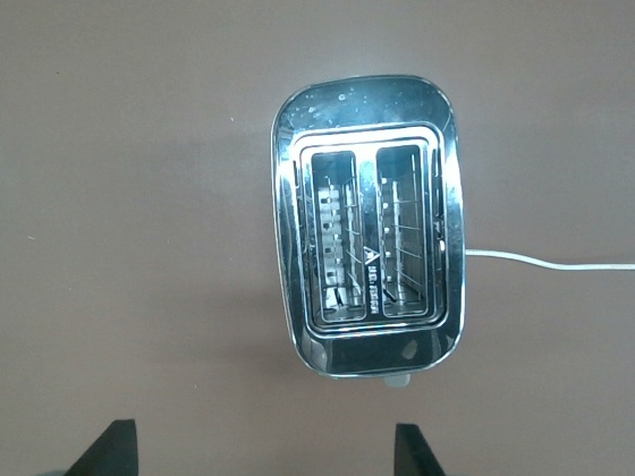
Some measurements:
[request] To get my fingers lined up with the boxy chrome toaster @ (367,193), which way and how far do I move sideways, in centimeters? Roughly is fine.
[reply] 7 cm to the right
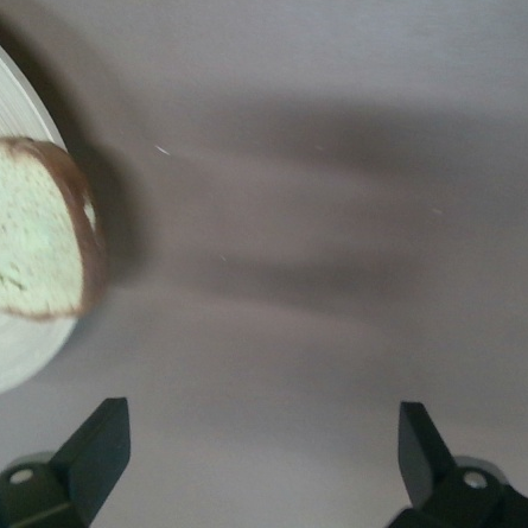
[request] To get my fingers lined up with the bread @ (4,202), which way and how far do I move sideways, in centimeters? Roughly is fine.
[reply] 16 cm to the left
